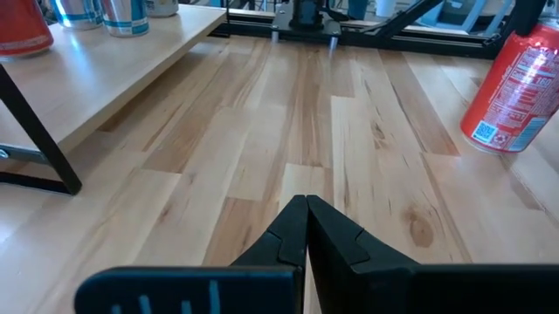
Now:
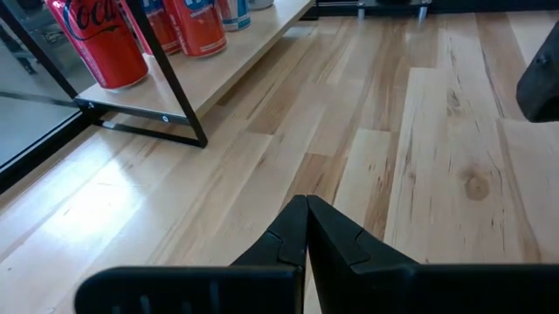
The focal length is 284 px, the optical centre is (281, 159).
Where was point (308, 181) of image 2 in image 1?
[232, 237]
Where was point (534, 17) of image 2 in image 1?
[423, 59]
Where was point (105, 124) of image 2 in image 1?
out of view
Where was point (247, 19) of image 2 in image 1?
[144, 25]
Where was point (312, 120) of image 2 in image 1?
[230, 153]
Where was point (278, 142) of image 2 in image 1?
[187, 184]
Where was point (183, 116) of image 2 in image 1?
[35, 150]
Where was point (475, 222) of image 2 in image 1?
hidden
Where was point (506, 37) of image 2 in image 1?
[407, 73]
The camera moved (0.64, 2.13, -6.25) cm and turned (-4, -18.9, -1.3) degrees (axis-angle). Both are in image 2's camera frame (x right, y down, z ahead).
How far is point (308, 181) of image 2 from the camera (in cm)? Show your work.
In image 1: (232, 237)
Lens distortion: small
Corrected for the turn = (232, 237) rotated by (4, 18.9, 1.3) degrees = (325, 216)
Shift in y = 216 − 181 = 35 px
Pixels from centre = 216 − 159 = 57 px
Depth = (focal length × move down − pixels from centre × move ahead) ÷ shift = (284 × 2.13 − 57 × (-6.25)) ÷ 35 = (604.92 − (-356.25)) ÷ 35 = 961.17 ÷ 35 = 27.5 cm
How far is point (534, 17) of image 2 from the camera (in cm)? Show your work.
In image 1: (423, 59)
Lens distortion: small
Corrected for the turn = (423, 59) rotated by (4, 18.9, 1.3) degrees = (582, 9)
Shift in x = 582 − 534 = 48 px
Pixels from centre = 582 − 281 = 301 px
Depth = (focal length × move right − pixels from centre × move ahead) ÷ shift = (284 × 0.64 − 301 × (-6.25)) ÷ 48 = (181.76 − (-1881.25)) ÷ 48 = 2063.01 ÷ 48 = 43.0 cm
